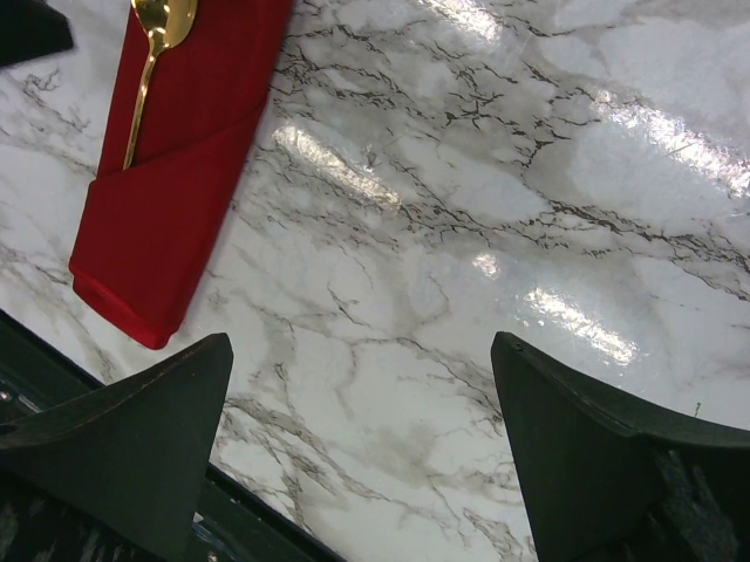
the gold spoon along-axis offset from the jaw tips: 6.1 inches
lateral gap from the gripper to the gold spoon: left by 3.7 inches
